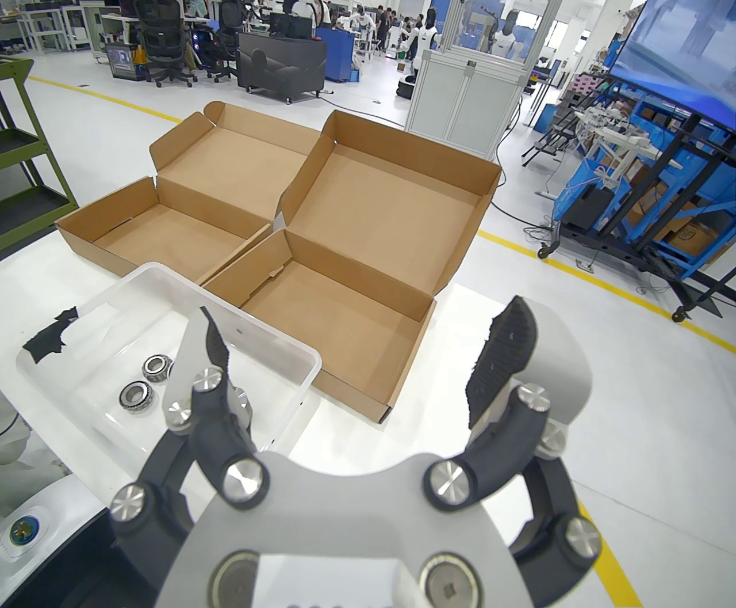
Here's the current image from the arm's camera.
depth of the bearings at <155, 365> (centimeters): 38.4
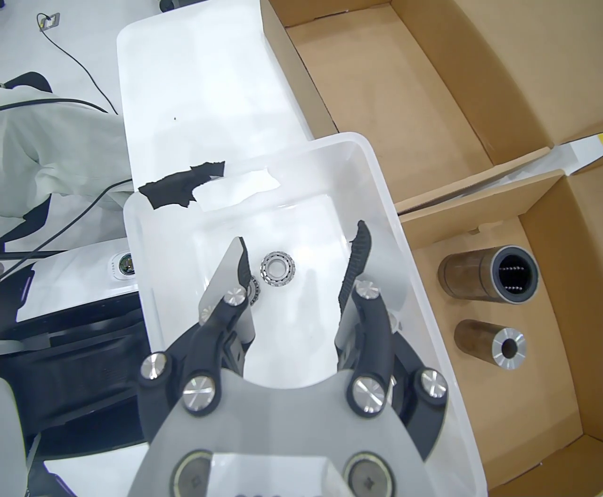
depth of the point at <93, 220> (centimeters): 81.5
